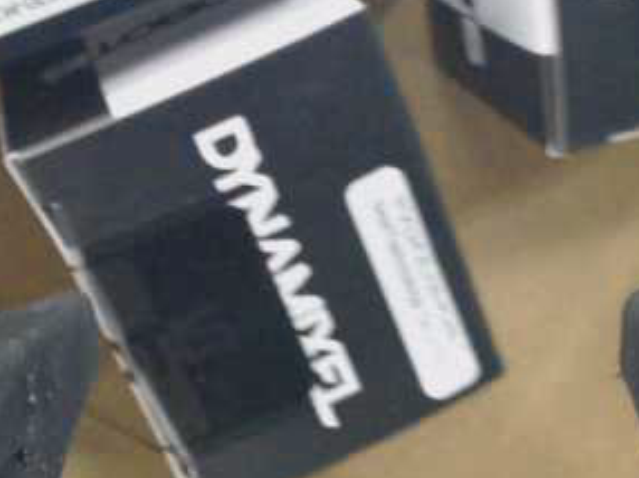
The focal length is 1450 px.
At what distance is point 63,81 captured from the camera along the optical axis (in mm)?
192

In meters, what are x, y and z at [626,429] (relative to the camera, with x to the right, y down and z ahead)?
(0.059, 0.037, 0.278)

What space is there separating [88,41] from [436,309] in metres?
0.061

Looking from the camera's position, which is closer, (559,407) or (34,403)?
(34,403)

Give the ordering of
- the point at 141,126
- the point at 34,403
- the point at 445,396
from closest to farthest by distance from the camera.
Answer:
1. the point at 34,403
2. the point at 141,126
3. the point at 445,396

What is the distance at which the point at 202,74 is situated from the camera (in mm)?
178

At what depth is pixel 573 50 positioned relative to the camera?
192 mm

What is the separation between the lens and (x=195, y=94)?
17.7cm

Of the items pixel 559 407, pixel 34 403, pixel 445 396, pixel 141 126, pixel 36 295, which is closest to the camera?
pixel 34 403

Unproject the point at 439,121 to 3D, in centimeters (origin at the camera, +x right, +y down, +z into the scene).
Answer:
(2.0, -2.0, 24.8)

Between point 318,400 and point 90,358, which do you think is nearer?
point 90,358

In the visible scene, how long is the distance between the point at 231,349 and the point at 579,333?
9.9 centimetres

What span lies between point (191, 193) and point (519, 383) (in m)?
0.108

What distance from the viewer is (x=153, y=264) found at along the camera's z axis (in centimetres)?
18.3

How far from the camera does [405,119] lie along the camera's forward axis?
18.6 centimetres

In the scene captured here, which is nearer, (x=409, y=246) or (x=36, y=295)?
(x=409, y=246)

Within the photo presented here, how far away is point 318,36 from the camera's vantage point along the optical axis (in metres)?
0.178

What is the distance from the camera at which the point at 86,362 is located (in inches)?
5.98

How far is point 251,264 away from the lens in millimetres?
186

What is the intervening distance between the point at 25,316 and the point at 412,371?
0.070 meters

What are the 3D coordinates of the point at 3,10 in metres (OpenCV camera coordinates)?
(-0.036, -0.026, 0.165)

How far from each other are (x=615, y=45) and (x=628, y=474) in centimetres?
11.5

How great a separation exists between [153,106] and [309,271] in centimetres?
3.0
